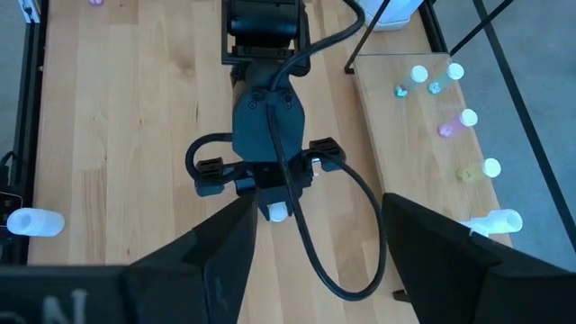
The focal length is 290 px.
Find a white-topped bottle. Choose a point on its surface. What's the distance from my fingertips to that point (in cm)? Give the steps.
Where the fingertips would meet: pixel (315, 208), depth ≈ 10.9 cm
White-topped bottle: pixel (453, 76), depth ≈ 46.6 cm
Forward = object depth - fingertip depth = 46.6 - 10.9 = 35.7 cm
Right of the fingertips ≈ 25.7 cm
Down from the fingertips ≈ -15.1 cm
Straight-line distance = sqrt(forward^2 + right^2 + down^2) = sqrt(35.7^2 + 25.7^2 + (-15.1)^2) = 46.5 cm
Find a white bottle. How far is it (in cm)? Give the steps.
Location: (32, 221)
Opposite edges: (36, 209), (36, 236)
Apparent span = 236 - 209 = 27 px
Real span ≈ 3.4 cm
Depth = focal length * real span / apparent span = 290 * 3.4 / 27 = 36.5 cm
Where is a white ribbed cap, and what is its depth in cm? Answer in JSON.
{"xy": [418, 73], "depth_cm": 45.2}
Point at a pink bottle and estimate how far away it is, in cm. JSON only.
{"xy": [464, 120], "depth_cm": 44.4}
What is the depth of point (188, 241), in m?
0.069
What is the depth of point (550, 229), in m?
1.507
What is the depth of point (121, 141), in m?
0.452
